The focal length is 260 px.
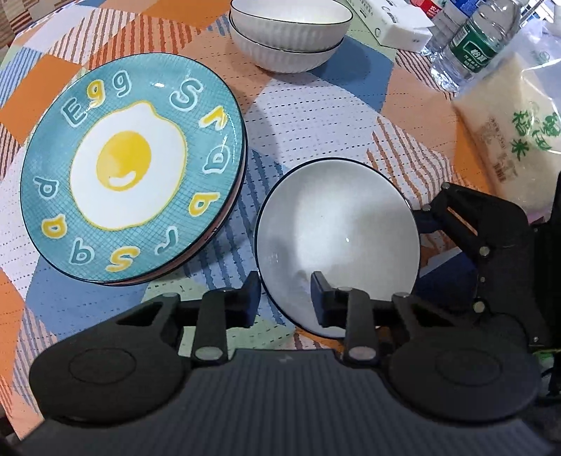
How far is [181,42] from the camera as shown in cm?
24.9

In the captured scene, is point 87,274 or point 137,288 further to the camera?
point 137,288

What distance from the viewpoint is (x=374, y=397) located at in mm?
45

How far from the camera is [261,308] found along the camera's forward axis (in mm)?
199

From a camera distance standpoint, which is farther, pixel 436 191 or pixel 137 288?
pixel 436 191

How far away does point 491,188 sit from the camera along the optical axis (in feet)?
0.924

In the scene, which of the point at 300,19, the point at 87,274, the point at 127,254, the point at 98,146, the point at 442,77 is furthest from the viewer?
the point at 442,77

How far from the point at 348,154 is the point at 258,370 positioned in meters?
0.229

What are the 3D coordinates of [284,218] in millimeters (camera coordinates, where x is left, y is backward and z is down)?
(0, -174, 1)

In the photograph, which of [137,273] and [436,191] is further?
[436,191]

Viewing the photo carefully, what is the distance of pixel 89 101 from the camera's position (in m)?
0.176

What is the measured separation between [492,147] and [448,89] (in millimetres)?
128

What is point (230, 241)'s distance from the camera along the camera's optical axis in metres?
0.207

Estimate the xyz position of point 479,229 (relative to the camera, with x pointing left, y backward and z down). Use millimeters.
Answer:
(-134, -143, 9)

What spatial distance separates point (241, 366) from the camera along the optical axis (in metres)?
0.057

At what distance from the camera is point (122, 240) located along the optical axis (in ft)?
0.542

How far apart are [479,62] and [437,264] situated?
11.48 inches

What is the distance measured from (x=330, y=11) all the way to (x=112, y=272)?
322 millimetres

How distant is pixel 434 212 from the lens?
180mm

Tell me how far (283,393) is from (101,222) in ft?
0.612

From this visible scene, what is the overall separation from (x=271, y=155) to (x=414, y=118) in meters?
0.196

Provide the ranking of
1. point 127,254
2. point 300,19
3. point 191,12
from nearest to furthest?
point 127,254 → point 300,19 → point 191,12

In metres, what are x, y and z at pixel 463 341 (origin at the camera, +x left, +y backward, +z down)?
(-0.051, -0.056, 0.036)
